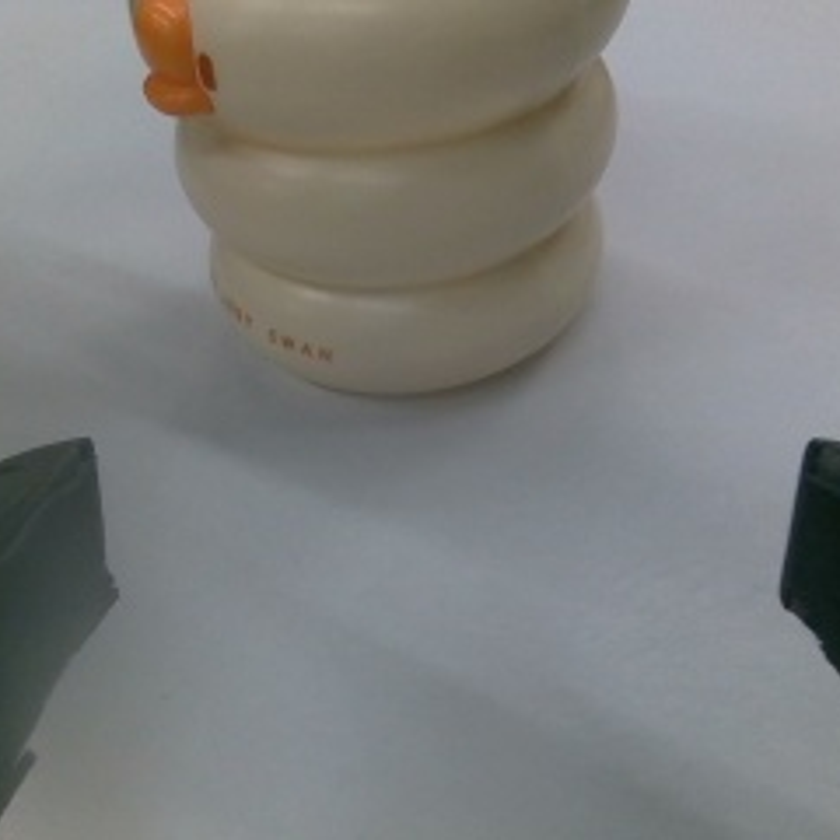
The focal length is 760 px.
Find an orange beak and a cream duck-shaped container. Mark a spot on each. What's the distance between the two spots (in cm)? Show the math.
Orange beak: pixel (180, 71), depth ≈ 13.5 cm
Cream duck-shaped container: pixel (397, 124), depth ≈ 13.4 cm
Difference across the image ≈ 4.0 cm
Depth difference = 13.5 − 13.4 = 0.1 cm
Total distance = √(difference across the image² + depth difference²) = √(4.0² + 0.1²) = 4.0 cm
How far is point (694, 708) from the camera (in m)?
0.13
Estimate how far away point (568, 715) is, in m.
0.13
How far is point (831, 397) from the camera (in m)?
0.17
